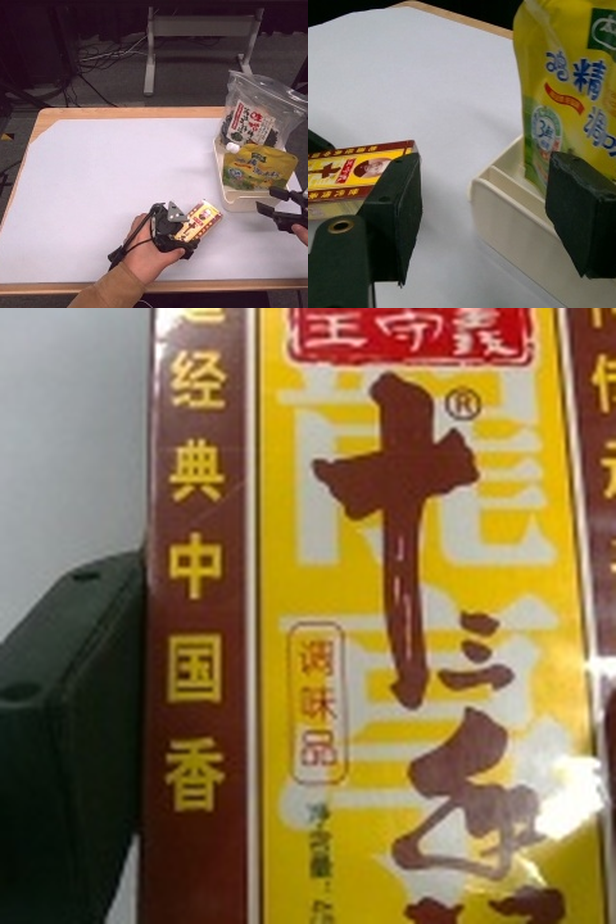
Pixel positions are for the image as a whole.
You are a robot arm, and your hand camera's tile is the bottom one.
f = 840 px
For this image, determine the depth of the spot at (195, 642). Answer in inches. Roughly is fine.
It's roughly 3 inches from the lens.
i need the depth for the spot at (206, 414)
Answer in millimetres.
Roughly 85 millimetres.
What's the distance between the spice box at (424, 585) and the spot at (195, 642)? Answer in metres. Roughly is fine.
Around 0.02 metres, point to point.
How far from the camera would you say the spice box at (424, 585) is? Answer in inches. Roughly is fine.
Maybe 3 inches.
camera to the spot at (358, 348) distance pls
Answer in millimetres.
Estimated at 86 millimetres.
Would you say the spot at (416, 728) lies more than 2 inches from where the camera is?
yes
